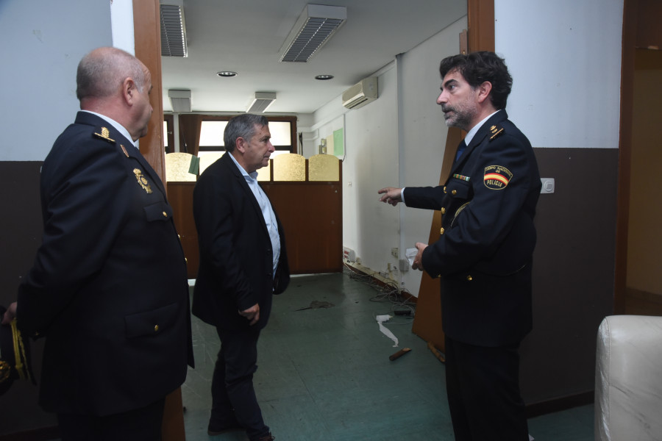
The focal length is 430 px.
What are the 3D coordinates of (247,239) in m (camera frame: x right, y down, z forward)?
(-0.37, 0.09, 1.86)

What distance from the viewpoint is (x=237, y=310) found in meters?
1.86

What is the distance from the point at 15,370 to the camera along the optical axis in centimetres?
112

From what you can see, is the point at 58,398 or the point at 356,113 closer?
the point at 58,398

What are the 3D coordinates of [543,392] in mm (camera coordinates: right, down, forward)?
(1133, 914, 2264)

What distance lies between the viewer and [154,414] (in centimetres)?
116

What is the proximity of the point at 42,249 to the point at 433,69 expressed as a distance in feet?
12.6

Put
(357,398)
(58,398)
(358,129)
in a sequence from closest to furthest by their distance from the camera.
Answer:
(58,398), (357,398), (358,129)

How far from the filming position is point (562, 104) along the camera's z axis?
2.17 metres

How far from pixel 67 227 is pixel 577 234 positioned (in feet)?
7.54

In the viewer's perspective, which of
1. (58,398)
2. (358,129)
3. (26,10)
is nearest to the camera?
(58,398)

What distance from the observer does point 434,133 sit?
408 cm

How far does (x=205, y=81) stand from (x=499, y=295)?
5.62 meters

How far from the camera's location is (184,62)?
5000 millimetres

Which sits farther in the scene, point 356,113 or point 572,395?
point 356,113

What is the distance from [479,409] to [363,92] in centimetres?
466

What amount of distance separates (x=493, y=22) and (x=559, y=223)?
106cm

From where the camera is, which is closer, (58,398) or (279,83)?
(58,398)

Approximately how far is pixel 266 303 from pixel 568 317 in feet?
5.27

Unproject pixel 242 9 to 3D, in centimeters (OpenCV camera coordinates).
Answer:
(-73, -173, 349)

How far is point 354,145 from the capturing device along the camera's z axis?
629cm

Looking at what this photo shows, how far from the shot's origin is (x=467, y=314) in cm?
143

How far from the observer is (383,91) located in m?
5.25
